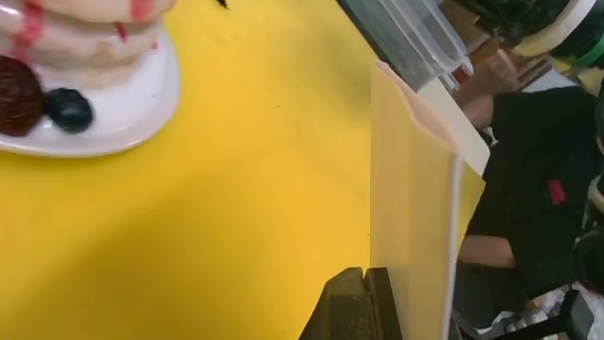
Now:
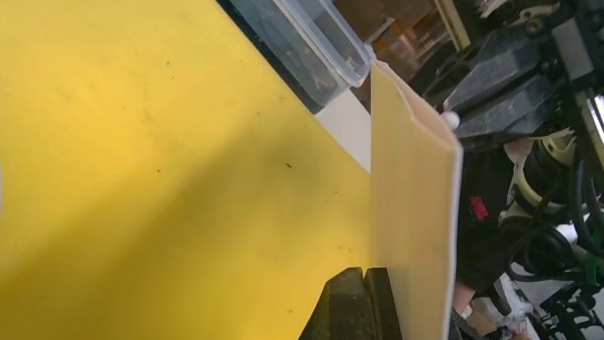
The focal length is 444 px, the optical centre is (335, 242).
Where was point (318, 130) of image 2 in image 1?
hidden
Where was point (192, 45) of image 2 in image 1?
[303, 31]
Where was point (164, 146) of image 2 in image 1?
[272, 113]
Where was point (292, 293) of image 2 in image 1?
hidden
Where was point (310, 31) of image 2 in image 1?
[413, 26]
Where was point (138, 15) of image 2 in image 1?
[260, 2]
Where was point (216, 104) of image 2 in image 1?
[320, 84]
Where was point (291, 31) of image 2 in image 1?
[395, 26]
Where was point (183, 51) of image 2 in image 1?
[295, 36]
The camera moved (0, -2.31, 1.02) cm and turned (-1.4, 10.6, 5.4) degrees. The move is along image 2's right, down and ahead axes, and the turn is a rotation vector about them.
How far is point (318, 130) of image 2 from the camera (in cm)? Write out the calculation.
Same point in image 1: hidden, so can't triangulate
Estimated depth ≈ 39.1 cm
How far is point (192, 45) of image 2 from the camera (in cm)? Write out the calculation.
Same point in image 1: (303, 31)
Lens distortion: small
Without the rotation = (303, 31) rotated by (1.4, -10.6, -5.4) degrees = (196, 18)
Disparity in y = 18 − 45 = -27 px
Pixels from centre = 18 − 242 = -224 px
Depth = (focal length × move down − pixels from centre × move ahead) / disparity = (444 × (-2.31) − (-224) × 1.02) / (-27) = (-1025.64 − (-228.48)) / (-27) = -797.16 / (-27) = 29.5 cm
